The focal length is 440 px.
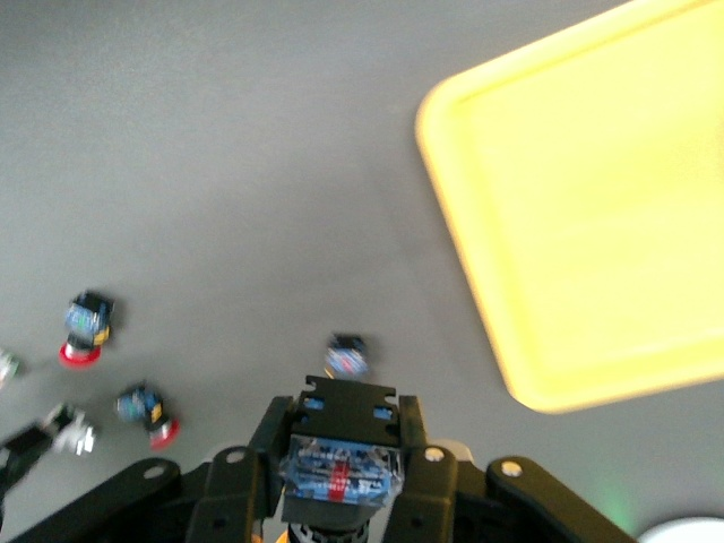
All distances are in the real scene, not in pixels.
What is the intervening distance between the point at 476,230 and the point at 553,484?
281 millimetres

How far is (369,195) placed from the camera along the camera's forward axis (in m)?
0.380

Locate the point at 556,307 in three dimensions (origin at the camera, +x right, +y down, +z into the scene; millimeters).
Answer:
(182, 33, 416)

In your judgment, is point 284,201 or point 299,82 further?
point 284,201

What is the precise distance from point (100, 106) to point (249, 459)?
14.41 inches

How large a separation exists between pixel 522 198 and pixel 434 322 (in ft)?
0.487

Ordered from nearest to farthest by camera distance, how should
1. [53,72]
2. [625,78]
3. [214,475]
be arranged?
1. [214,475]
2. [625,78]
3. [53,72]

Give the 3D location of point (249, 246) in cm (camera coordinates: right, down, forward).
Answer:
(-11.0, -2.6, 41.7)

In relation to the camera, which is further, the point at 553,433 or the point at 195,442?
the point at 195,442

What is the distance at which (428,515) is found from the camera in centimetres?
8.7

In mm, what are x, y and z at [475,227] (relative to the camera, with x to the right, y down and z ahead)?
(92, -37, 364)

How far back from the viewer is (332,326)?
1.495 ft

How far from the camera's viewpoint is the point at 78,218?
1.374ft

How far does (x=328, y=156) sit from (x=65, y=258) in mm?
297

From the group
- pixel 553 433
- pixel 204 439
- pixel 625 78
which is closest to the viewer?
pixel 625 78

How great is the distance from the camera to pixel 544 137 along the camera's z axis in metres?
0.340

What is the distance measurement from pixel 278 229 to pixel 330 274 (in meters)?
0.066

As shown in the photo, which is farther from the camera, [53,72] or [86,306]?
[86,306]

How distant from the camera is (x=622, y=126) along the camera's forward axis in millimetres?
332

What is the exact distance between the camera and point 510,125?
33.7 cm

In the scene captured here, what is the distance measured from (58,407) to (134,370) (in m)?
0.142

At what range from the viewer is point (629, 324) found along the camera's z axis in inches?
16.51

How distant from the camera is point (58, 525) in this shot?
0.091 m
